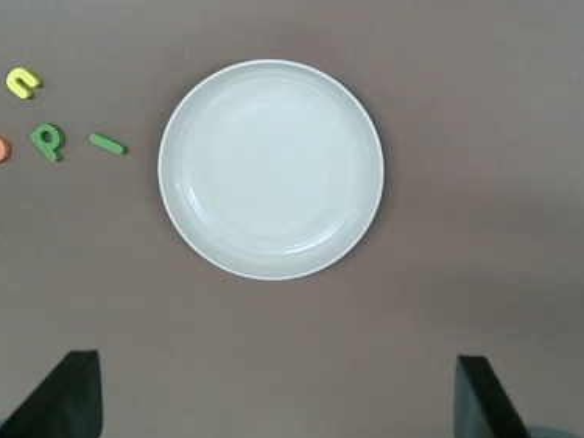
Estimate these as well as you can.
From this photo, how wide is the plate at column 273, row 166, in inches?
7.8
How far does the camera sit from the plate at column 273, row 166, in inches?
21.7
